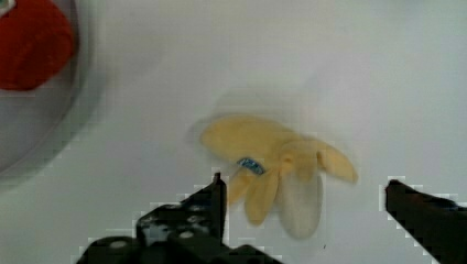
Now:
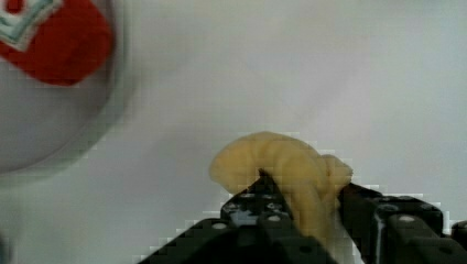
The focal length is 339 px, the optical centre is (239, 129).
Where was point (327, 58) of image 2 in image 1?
[354, 54]
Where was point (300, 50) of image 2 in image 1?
[324, 46]
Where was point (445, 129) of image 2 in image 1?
out of view
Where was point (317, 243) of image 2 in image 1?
on the gripper
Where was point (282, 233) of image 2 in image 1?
on the gripper
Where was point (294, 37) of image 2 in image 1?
[318, 33]
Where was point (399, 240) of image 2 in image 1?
on the gripper
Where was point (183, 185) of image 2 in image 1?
hidden
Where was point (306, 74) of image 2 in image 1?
[332, 71]
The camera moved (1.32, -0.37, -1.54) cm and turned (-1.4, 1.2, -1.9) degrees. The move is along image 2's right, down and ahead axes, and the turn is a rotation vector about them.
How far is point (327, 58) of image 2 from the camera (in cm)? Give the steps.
Same point in image 1: (354, 54)
Lens distortion: small
With the camera's turn undone = (354, 54) rotated by (1.4, -1.2, 1.9) degrees = (349, 50)
Parallax in x = 349 - 327 = 22 px
Pixels from centre = 349 - 239 = 110 px
Depth = (focal length * move right - pixels from centre * move ahead) / parallax = (339 * 1.32 - 110 * (-1.54)) / 22 = (447.48 - (-169.4)) / 22 = 616.88 / 22 = 28.0 cm
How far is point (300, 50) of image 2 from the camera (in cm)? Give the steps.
Same point in image 1: (324, 46)
Lens distortion: small
With the camera's turn undone = (324, 46) rotated by (1.4, -1.2, 1.9) degrees = (320, 40)
Parallax in x = 320 - 300 = 20 px
Pixels from centre = 320 - 239 = 81 px
Depth = (focal length * move right - pixels from centre * move ahead) / parallax = (339 * 1.32 - 81 * (-1.54)) / 20 = (447.48 - (-124.74)) / 20 = 572.22 / 20 = 28.6 cm
